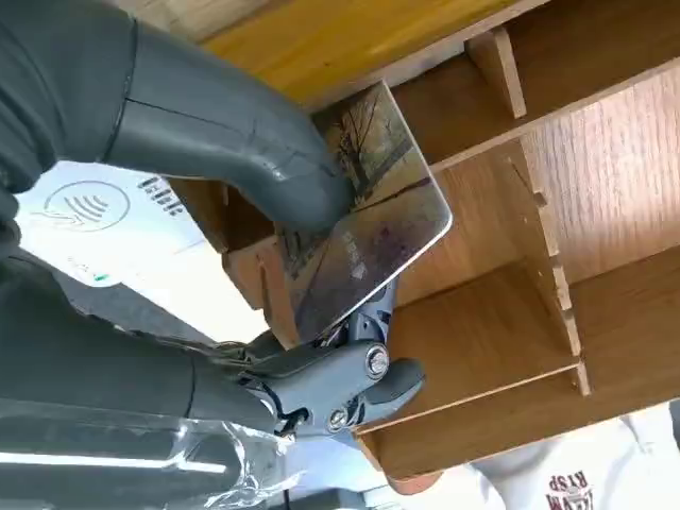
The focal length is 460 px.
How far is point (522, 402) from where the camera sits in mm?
226

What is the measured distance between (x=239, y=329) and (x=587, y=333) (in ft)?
0.79

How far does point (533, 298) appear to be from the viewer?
22.7cm

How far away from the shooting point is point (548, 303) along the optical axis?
0.21 metres

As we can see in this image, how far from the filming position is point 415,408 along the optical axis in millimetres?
217

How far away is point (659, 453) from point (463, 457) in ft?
2.58

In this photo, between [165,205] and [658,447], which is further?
[658,447]

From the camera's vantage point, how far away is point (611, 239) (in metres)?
0.23

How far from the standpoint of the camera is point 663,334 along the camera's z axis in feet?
0.72

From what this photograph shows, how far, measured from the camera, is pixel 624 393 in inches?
8.35

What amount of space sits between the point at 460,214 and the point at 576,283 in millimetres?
87

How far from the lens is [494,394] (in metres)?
0.23

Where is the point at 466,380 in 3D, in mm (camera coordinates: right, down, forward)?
(59, 59, 216)

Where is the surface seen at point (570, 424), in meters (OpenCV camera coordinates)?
(0.107, 0.079, 0.214)

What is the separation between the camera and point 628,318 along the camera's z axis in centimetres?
22.9

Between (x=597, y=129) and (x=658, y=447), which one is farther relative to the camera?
(x=658, y=447)

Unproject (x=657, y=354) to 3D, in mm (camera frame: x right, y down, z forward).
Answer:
(149, 47, 216)

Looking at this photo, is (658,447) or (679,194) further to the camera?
(658,447)

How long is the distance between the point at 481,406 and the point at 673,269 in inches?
4.74

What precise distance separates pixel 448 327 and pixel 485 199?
6.7 centimetres

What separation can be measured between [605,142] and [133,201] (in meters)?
0.20
